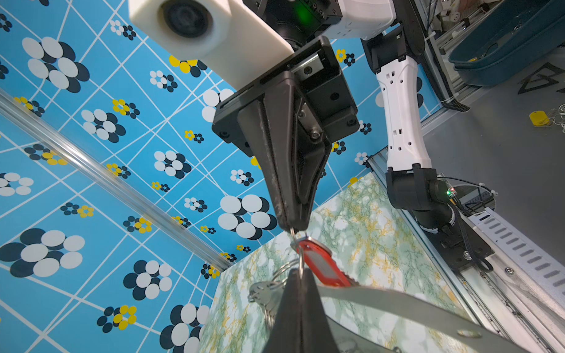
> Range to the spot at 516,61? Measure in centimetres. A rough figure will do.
46 cm
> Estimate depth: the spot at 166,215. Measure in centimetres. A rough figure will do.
80 cm
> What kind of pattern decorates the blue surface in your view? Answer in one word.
Floral
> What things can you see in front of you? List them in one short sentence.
I can see a white and black robot arm with a gripper, a small red object, a marbled tabletop, a blue patterned surface, a metal rail and a dark teal bin.
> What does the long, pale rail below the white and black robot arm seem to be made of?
Metal, possibly aluminum
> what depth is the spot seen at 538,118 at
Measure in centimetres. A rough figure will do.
40 cm
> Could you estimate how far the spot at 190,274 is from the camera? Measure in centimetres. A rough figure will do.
84 cm
